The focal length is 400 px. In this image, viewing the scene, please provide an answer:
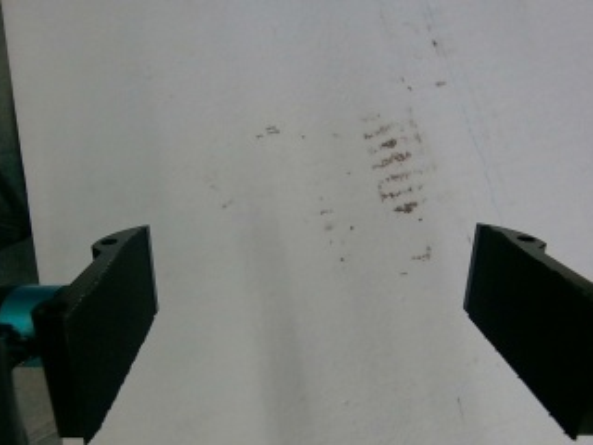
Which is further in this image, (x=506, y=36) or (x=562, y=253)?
(x=506, y=36)

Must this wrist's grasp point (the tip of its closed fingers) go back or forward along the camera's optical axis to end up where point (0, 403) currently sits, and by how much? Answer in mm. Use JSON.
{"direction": "back", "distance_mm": 66}

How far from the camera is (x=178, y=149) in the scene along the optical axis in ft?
0.857

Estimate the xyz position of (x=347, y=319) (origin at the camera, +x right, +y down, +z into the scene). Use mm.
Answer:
(32, 61, 257)

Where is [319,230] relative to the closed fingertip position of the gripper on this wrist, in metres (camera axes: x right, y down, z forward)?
(0.014, -0.001, 0.152)

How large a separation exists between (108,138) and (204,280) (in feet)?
0.373

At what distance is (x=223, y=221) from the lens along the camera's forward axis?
0.845 feet

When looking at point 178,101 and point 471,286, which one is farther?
point 178,101

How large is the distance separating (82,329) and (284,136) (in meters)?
0.221

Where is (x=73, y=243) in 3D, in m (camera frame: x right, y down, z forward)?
(-0.141, 0.013, 0.243)

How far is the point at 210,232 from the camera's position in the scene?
0.838 ft

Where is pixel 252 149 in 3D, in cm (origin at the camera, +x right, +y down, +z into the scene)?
(-2.9, -4.9, 26.8)

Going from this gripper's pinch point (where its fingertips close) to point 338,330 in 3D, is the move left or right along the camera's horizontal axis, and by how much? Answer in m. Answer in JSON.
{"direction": "right", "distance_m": 0.025}

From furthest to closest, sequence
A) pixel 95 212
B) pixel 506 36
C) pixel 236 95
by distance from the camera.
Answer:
pixel 506 36 > pixel 236 95 > pixel 95 212

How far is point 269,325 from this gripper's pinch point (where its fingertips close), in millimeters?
151

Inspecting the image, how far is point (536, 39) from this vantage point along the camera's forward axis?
309 millimetres

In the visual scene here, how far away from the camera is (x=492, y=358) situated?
0.265 meters

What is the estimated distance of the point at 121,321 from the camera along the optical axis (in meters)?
0.081

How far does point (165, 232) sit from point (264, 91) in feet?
0.381

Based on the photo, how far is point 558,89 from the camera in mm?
304

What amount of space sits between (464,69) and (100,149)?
25.9 cm

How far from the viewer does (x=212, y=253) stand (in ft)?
0.831

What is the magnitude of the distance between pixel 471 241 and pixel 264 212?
140mm

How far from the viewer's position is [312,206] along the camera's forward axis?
0.266 meters

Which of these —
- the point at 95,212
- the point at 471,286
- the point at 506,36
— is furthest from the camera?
the point at 506,36

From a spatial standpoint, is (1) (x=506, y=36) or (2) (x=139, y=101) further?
(1) (x=506, y=36)

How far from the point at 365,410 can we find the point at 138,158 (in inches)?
8.45
